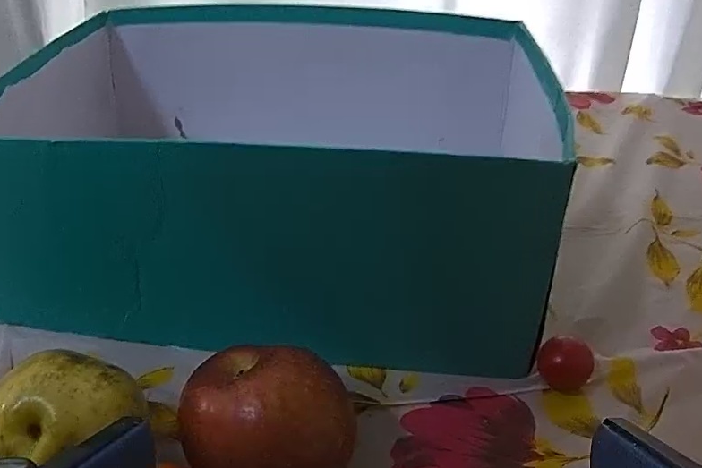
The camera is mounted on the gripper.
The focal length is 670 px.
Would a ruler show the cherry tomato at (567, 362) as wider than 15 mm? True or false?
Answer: true
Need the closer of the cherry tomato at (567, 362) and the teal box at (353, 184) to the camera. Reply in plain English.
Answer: From the camera's viewpoint, the closer of the cherry tomato at (567, 362) and the teal box at (353, 184) is the teal box.
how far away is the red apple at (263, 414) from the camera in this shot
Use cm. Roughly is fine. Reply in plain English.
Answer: The distance from the camera to the red apple at (263, 414) is 21 cm.
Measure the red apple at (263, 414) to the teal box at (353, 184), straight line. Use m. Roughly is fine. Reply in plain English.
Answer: The vector from the red apple at (263, 414) to the teal box at (353, 184) has a length of 0.09 m.
